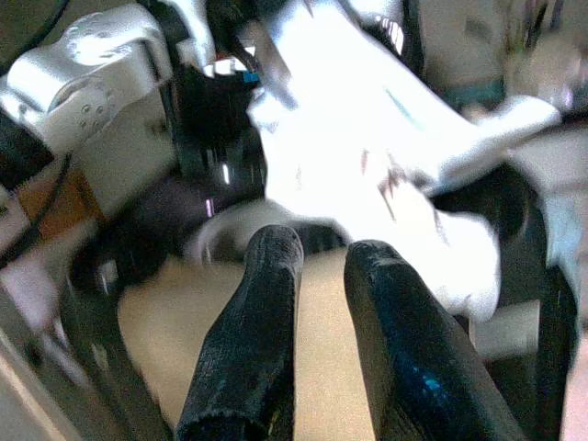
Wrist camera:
Tell me how far into the scene the spot at pixel column 556, row 401 sits, measured from the camera. [mm] Answer in a sentence. The camera's distance to the spot at pixel column 556, row 401 comes out to 340 millimeters.
Farther one, the spot at pixel column 149, row 331 or the spot at pixel column 89, row 131? Answer in a sentence. Between the spot at pixel column 149, row 331 and the spot at pixel column 89, row 131, the more distant from the lens is the spot at pixel column 149, row 331.
The spot at pixel column 555, row 365 and the spot at pixel column 98, row 281: distance? [mm] Answer in a sentence. The estimated distance from the spot at pixel column 98, row 281 to the spot at pixel column 555, row 365 is 457 millimeters.
